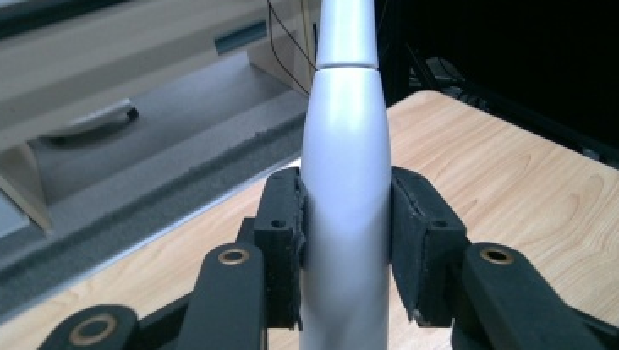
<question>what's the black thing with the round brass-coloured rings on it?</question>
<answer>it's the robot's gripper, with a jaw on each side.</answer>
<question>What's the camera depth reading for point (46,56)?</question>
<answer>104.1 centimetres</answer>
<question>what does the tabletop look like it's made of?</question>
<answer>light wood or wood-look laminate</answer>
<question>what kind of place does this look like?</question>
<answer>it looks like an office or lab, with desks and a grey floor.</answer>
